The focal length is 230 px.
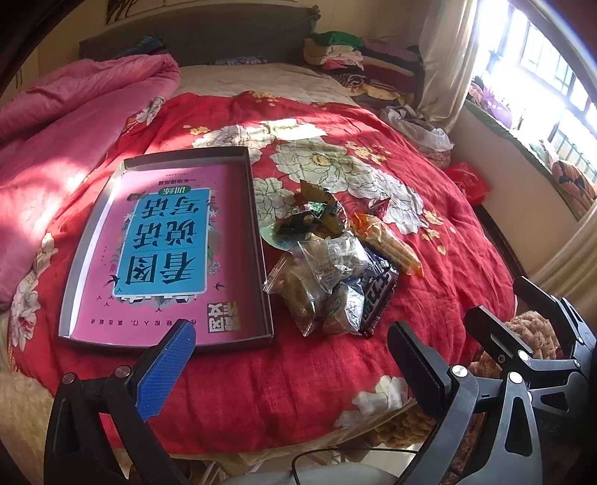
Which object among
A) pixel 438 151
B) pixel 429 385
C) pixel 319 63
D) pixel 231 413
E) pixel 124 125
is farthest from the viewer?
pixel 319 63

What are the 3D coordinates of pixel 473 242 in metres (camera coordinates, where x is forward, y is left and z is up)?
(0.329, -0.330, 0.024)

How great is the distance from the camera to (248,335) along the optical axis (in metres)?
0.203

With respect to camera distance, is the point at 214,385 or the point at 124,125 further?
the point at 124,125

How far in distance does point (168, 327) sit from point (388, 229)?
0.830 ft

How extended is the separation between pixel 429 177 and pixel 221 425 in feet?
1.807

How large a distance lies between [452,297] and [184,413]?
1.078 ft

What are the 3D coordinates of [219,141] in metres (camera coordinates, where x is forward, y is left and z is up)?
(0.399, 0.146, 0.225)

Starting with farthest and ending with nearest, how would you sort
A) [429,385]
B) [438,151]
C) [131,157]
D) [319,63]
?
[319,63] > [438,151] > [131,157] > [429,385]

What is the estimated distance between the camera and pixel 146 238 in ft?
0.799

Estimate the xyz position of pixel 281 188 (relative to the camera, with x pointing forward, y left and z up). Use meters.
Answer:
(0.334, 0.018, 0.100)

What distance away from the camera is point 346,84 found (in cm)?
125.2

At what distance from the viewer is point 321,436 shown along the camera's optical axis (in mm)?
190

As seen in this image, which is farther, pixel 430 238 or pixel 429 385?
pixel 430 238

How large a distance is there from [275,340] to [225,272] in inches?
3.52

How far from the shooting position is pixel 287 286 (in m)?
0.211

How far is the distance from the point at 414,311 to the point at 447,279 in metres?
0.083

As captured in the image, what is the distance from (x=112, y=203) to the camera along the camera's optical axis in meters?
0.264

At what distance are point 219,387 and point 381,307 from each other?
0.565 ft

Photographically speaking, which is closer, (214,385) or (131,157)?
(214,385)

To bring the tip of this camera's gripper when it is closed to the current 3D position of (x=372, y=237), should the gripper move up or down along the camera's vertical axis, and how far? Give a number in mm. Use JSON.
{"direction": "up", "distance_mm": 55}

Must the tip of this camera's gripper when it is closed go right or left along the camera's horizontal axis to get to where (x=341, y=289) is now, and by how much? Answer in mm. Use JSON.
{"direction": "right", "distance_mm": 45}

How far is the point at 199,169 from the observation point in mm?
331

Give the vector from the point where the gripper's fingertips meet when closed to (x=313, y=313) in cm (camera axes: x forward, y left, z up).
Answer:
(6.9, -1.8, -1.7)

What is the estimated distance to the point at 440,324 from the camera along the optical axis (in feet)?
0.753

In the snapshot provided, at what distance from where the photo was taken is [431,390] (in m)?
0.063

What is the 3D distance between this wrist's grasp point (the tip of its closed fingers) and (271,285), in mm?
78
